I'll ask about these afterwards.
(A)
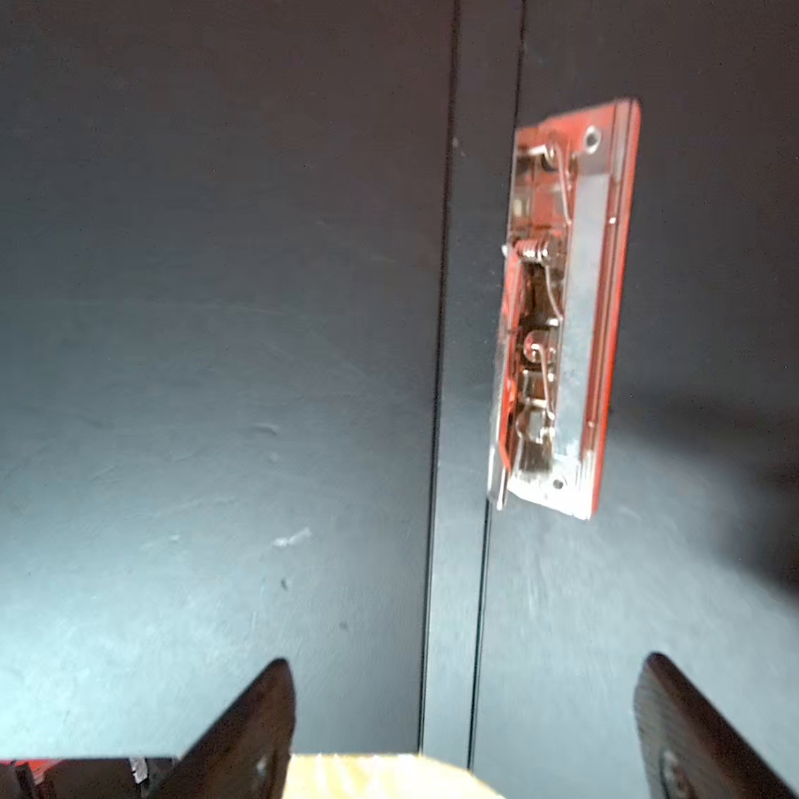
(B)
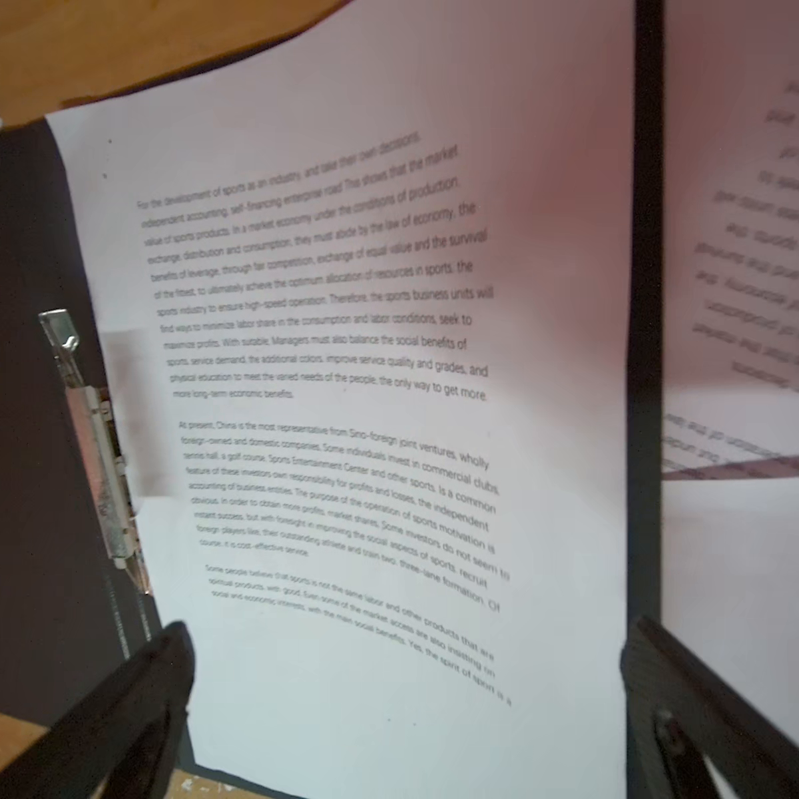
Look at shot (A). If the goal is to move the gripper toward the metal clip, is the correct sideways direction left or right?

right

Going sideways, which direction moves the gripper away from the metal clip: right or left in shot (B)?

right

